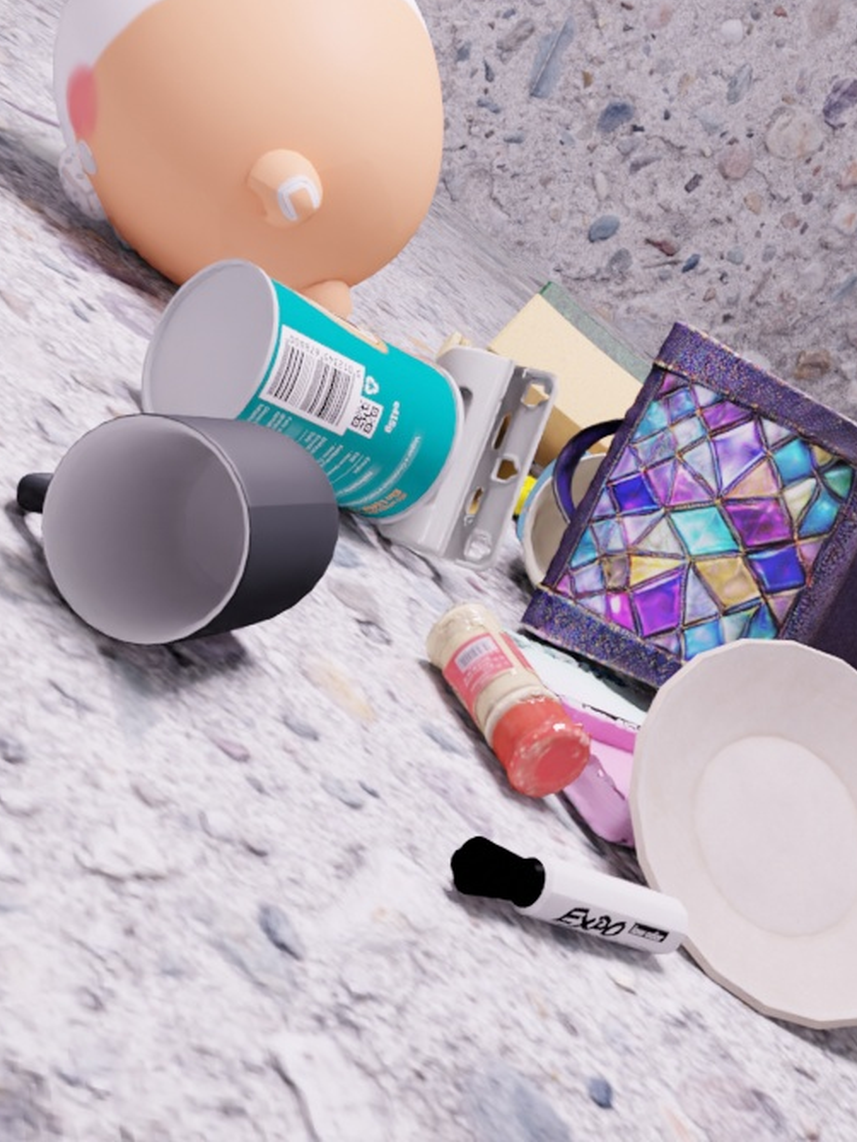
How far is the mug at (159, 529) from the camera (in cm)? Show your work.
Opposite edges: (25, 510), (339, 510)
Real size ≈ 12.4 cm
Size in pixels = 339 - 25 = 314 px
Focal length ≈ 1570 px
Depth = focal length · real size / size in pixels = 1570 · 12.4 / 314 = 62.0 cm
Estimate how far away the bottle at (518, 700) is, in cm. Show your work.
Opposite edges: (448, 610), (566, 786)
Real size ≈ 10.2 cm
Size in pixels = √((566 - 448)² + (786 - 610)²) = 212 px
Depth = focal length · real size / size in pixels = 1570 · 10.2 / 212 = 75.5 cm
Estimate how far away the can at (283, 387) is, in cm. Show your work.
Opposite edges: (159, 318), (446, 460)
Real size ≈ 17.3 cm
Size in pixels = √((446 - 159)² + (460 - 318)²) = 320 px
Depth = focal length · real size / size in pixels = 1570 · 17.3 / 320 = 84.9 cm
